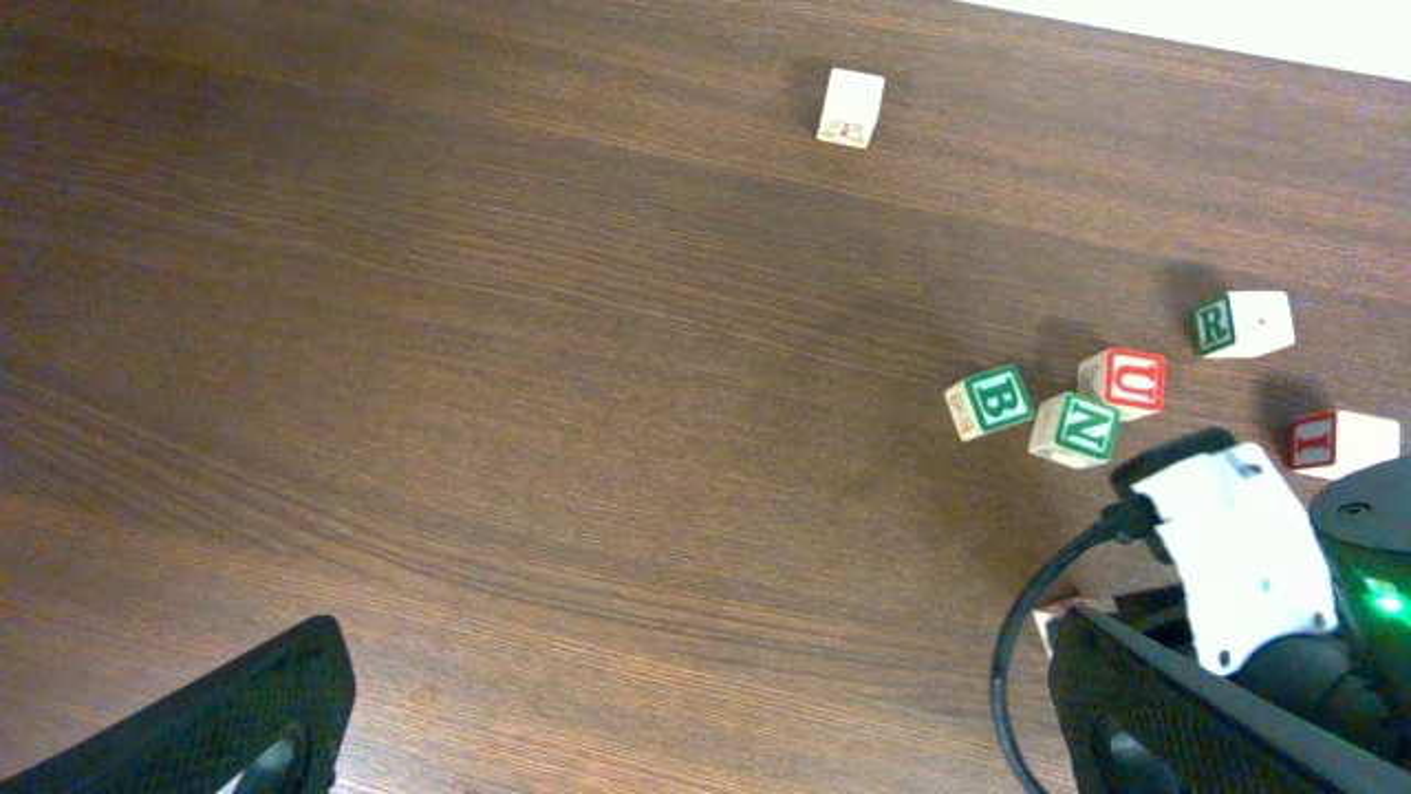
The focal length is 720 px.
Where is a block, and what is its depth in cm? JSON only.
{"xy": [1242, 320], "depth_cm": 37.6}
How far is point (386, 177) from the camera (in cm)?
43.3
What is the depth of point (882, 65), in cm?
44.7
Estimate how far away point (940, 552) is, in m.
0.382
